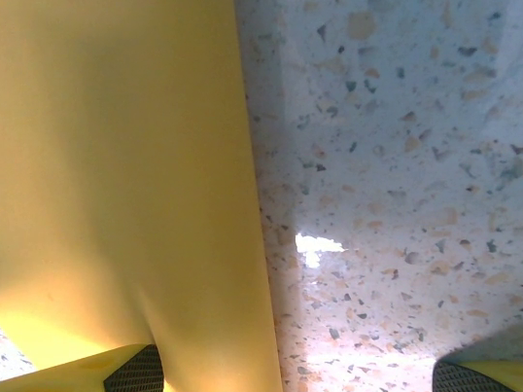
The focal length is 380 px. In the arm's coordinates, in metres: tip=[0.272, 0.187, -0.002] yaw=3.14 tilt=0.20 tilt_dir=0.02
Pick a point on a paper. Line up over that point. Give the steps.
Paper: pixel (118, 179)
Going straight down, the gripper lands at: (310, 360)
Offset right in the image ≈ -0.039 m
Offset up in the image ≈ 0.046 m
Image right, in the arm's axes = (cos(yaw), sin(yaw)) = (cos(3.14), sin(3.14)) = (-1.000, 0.002)
Image up, in the arm's axes = (-sin(yaw), cos(yaw)) = (-0.002, -1.000)
Move = offset right × image right + offset up × image up = -0.039 × (-1.000, 0.002) + 0.046 × (-0.002, -1.000) = (0.039, -0.046) m
New position = tip + move = (0.272, 0.187) + (0.039, -0.046) = (0.311, 0.141) m
Distance to move = √(0.039² + (-0.046)²) = 0.060 m
Lined up already (within 0.02 m)? 0.060 ≥ 0.02, so no
